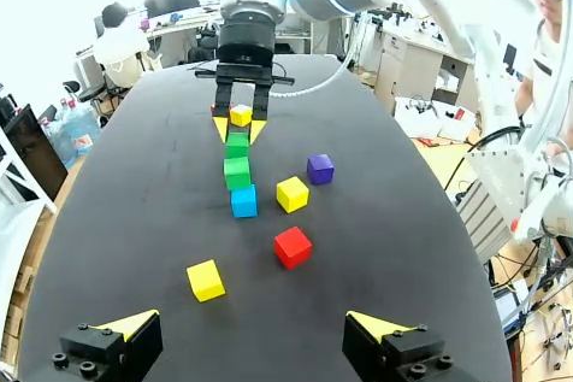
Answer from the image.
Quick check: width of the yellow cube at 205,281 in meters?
about 0.03 metres
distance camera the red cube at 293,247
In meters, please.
about 0.27 metres
